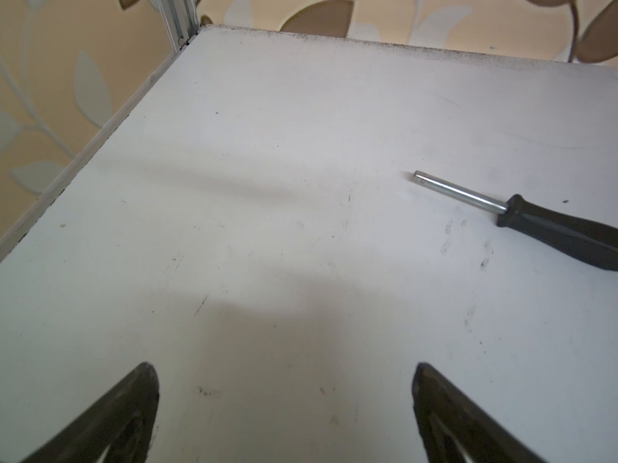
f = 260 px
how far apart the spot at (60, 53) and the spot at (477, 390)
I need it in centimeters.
42.0 centimeters
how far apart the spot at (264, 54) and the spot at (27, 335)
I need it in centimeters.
34.4 centimeters
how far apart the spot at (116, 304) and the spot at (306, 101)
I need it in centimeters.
23.8 centimeters
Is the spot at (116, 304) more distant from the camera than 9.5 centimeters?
yes
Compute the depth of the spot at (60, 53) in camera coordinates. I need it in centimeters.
23.1 centimeters
